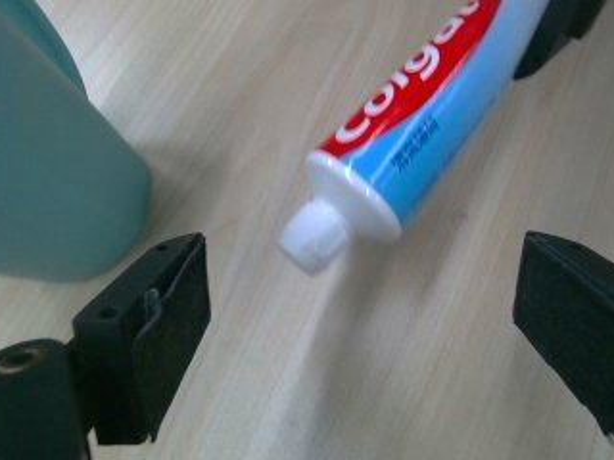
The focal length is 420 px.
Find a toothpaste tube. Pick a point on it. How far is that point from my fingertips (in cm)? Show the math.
Where the fingertips would meet: pixel (358, 257), depth ~ 11.4 cm
Toothpaste tube: pixel (377, 167), depth ~ 11.2 cm
Ahead = object depth - fingertip depth = 11.2 - 11.4 = -0.2 cm
Right of the fingertips ~ 0.5 cm
Down from the fingertips ~ -2.4 cm
Total distance = sqrt(ahead**2 + right**2 + down**2) = sqrt((-0.2)**2 + 0.5**2 + (-2.4)**2) = 2.5 cm
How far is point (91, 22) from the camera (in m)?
0.24
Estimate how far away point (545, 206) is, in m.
0.16
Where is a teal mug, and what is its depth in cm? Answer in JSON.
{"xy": [33, 177], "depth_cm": 12.7}
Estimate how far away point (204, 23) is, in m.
0.22
